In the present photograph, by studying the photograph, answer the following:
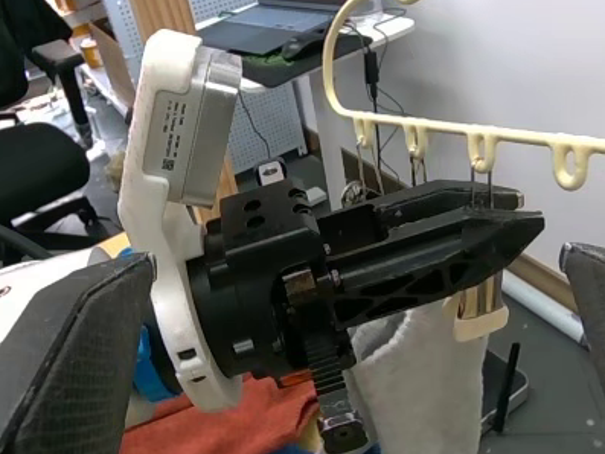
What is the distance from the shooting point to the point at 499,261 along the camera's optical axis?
200 millimetres

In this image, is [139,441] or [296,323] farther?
[139,441]

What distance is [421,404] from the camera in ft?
1.059

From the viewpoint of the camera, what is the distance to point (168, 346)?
191 mm

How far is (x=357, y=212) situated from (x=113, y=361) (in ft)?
0.498

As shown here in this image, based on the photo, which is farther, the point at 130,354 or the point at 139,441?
the point at 139,441

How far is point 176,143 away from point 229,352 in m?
0.070

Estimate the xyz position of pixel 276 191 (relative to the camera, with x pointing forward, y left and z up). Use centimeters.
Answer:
(22.0, 0.9, 1.3)

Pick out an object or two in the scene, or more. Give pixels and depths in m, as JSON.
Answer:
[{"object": "light grey sock", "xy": [421, 404], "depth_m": 0.323}]

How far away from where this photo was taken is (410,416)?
32.7 centimetres

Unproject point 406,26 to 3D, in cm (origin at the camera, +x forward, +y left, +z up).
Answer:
(116.3, -20.6, 39.8)

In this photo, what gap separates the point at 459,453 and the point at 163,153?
0.874ft

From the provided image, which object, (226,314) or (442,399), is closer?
(226,314)

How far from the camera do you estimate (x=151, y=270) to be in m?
0.109

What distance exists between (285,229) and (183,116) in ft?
0.158

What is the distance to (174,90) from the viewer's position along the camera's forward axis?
0.556ft

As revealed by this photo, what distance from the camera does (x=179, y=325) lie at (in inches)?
7.51

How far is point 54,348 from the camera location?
2.78 inches
